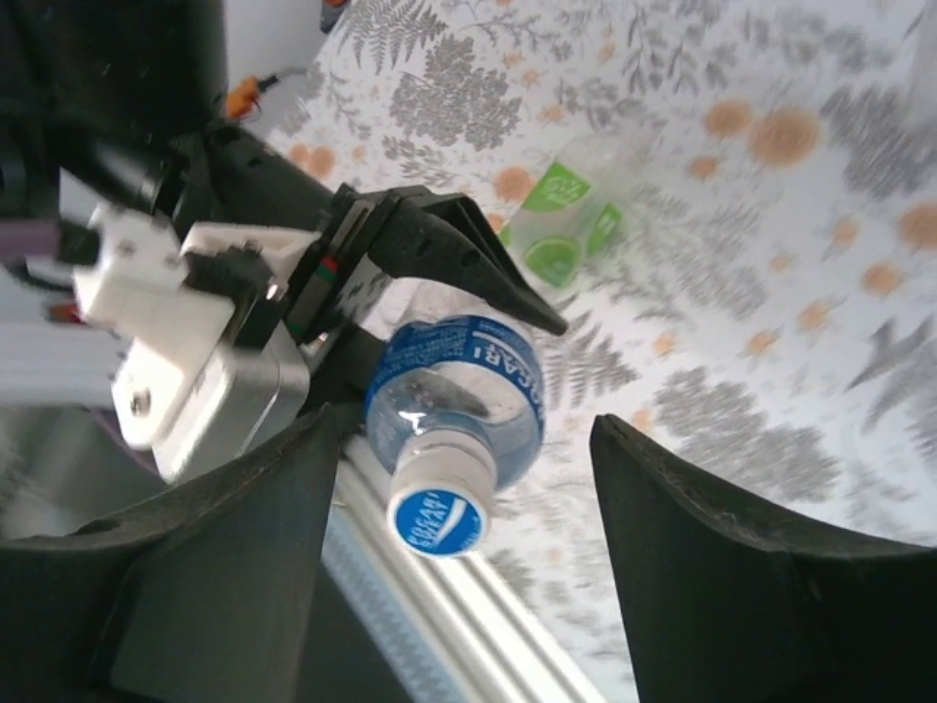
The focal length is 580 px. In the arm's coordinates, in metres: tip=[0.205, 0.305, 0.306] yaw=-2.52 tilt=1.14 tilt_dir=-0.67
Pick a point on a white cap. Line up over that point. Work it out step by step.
White cap: at (444, 482)
Going straight down, the gripper lands at: (543, 432)
Error right in the picture: about -0.010 m
Error up in the picture: about -0.015 m
Picture right, in the arm's axes = (cos(yaw), sin(yaw)) = (cos(-2.52), sin(-2.52)) = (-0.813, -0.582)
Picture up, in the arm's axes = (-sin(yaw), cos(yaw)) = (0.582, -0.813)
Move = error right * picture right + error up * picture up = -0.010 * (-0.813, -0.582) + (-0.015) * (0.582, -0.813) = (-0.001, 0.018) m
New position = tip + move = (0.205, 0.305) + (-0.001, 0.018) = (0.204, 0.323) m
Distance to move = sqrt((-0.001)^2 + 0.018^2) = 0.018 m
Lined up before the move (within 0.02 m)? 0.018 < 0.02, so yes
